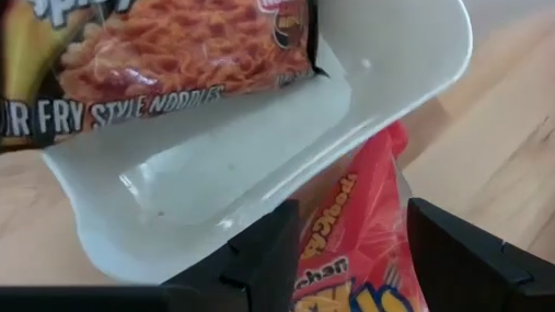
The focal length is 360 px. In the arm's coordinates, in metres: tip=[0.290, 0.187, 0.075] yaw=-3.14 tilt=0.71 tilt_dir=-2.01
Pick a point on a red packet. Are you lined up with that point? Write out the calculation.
Red packet: pixel (354, 270)
Going straight down, the gripper lands at: (319, 222)
Gap right in the picture ~ 0.014 m
Gap up in the picture ~ -0.017 m
Picture right, in the arm's axes = (cos(yaw), sin(yaw)) = (cos(-3.14), sin(-3.14)) = (-1.000, -0.002)
Picture up, in the arm's axes = (-sin(yaw), cos(yaw)) = (0.002, -1.000)
Move = gap right * picture right + gap up * picture up = 0.014 * (-1.000, -0.002) + (-0.017) * (0.002, -1.000) = (-0.014, 0.017) m
Goal = tip + move = (0.290, 0.187) + (-0.014, 0.017) = (0.276, 0.204) m
Length of the move = sqrt((-0.014)**2 + 0.017**2) = 0.022 m
Lined up (within 0.02 m)? 0.022 >= 0.02, so no
